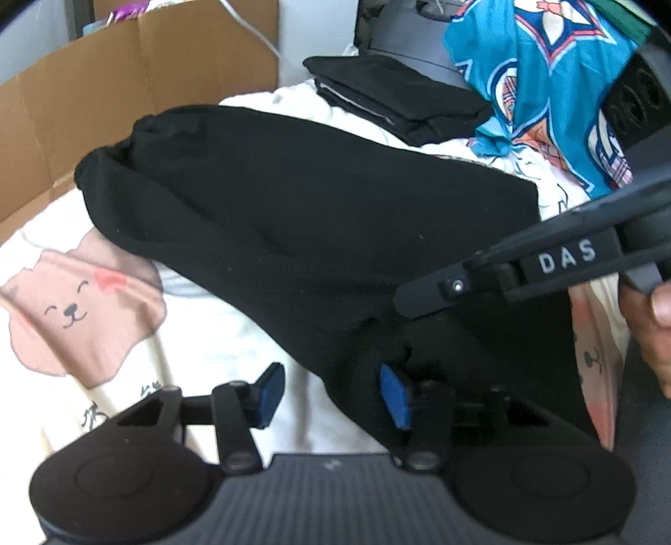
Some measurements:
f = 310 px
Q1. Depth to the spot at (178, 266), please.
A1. 20.0 centimetres

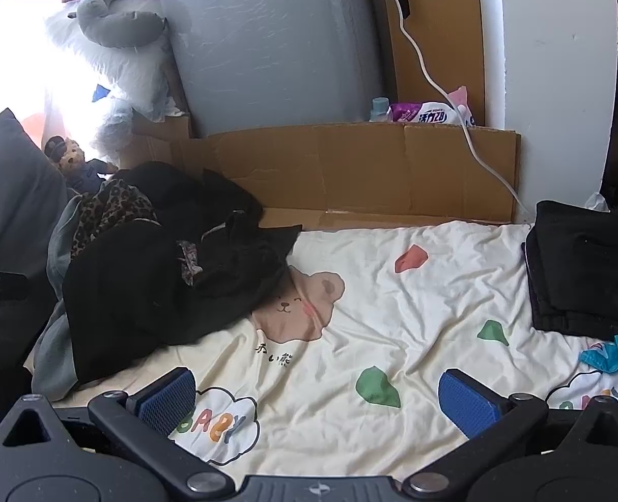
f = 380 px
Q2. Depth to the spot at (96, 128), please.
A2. 91.2 centimetres

